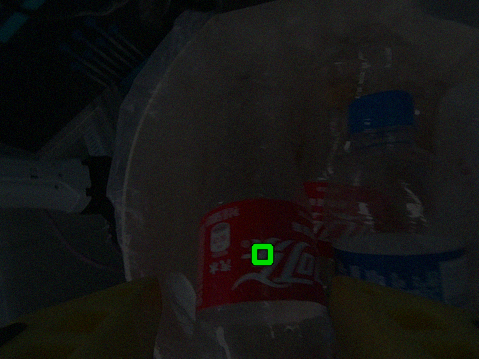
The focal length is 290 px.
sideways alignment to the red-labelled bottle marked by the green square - right 0.3 inches
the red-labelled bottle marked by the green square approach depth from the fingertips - 1.2 inches
